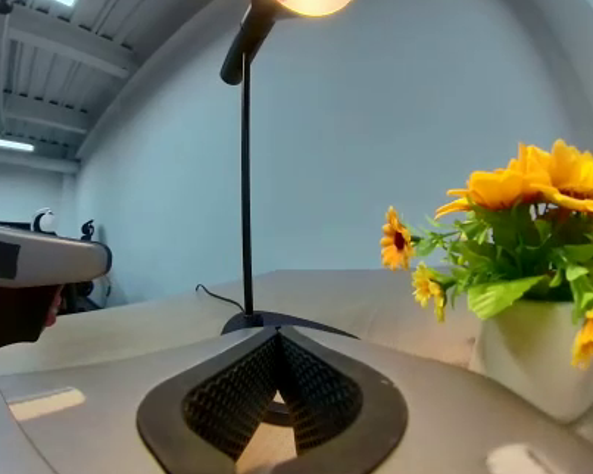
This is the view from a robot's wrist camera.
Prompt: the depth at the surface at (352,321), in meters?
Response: 0.302

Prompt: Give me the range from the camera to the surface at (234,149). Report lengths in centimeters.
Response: 111.1

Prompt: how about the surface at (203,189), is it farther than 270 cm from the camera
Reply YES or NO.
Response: NO

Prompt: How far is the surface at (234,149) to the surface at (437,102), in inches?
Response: 38.0

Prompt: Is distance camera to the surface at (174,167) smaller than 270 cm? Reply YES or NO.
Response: YES

